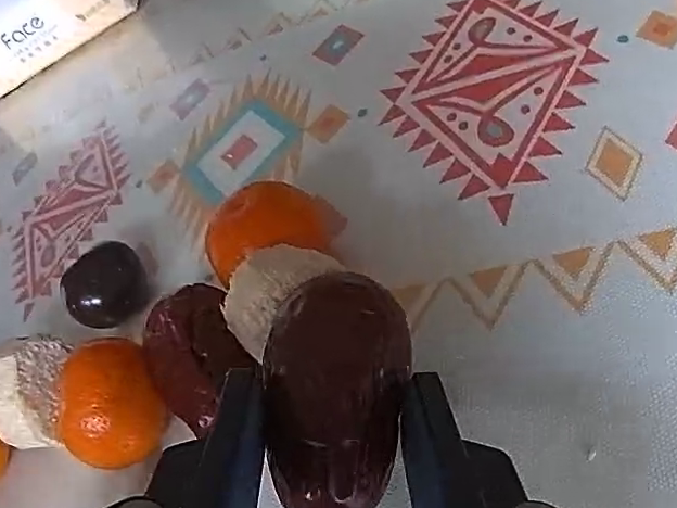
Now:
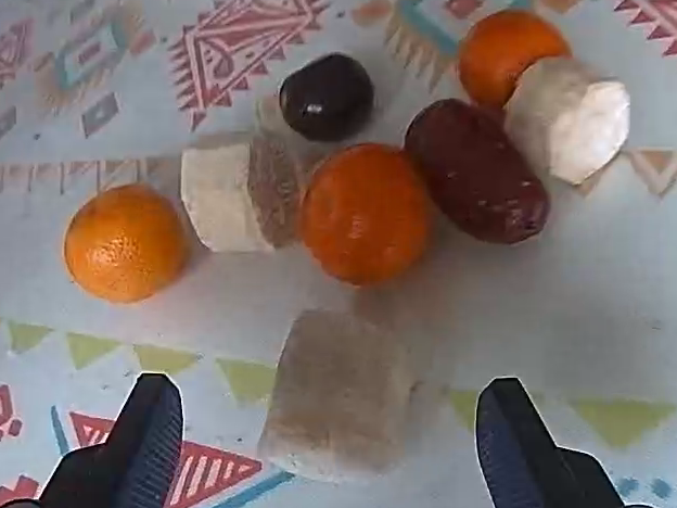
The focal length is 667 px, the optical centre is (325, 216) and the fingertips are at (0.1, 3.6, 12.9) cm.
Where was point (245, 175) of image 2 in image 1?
[16, 384]
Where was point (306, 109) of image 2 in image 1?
[82, 303]
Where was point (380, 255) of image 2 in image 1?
[121, 445]
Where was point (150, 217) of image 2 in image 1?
out of view
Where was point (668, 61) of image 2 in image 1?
[428, 173]
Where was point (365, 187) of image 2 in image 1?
[96, 386]
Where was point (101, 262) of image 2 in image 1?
out of view
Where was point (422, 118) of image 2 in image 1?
[164, 305]
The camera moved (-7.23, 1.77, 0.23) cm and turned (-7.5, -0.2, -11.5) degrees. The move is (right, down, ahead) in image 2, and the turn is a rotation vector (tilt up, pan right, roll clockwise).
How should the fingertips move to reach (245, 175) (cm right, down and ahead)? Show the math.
Same point in image 1: (16, 384)
Lens distortion: too large to triangulate
Depth ≈ 17.1 cm
Right of the camera = (x − centre x) × depth ÷ focal length = (245 − 325) × 17.1 ÷ 667 = -2.1 cm
Down from the camera = (y − centre y) × depth ÷ focal length = (175 − 216) × 17.1 ÷ 667 = -1.1 cm
From the fingertips = (right, down, depth) − fingertips = (-2.1, -1.1, 17.1) − (0.1, 3.6, 12.9) = (-2.2, -4.7, 4.2) cm
Would the fingertips close on that exact spot? no
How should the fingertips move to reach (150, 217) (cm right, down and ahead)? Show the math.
Same point in image 1: out of view, so can't triangulate
Depth ≈ 18.2 cm
Right of the camera = (x − centre x) × depth ÷ focal length = (150 − 325) × 18.2 ÷ 667 = -4.8 cm
Down from the camera = (y − centre y) × depth ÷ focal length = (217 − 216) × 18.2 ÷ 667 = 0.0 cm
From the fingertips = (right, down, depth) − fingertips = (-4.8, 0.0, 18.2) − (0.1, 3.6, 12.9) = (-4.9, -3.6, 5.3) cm
Would the fingertips close on that exact spot? no
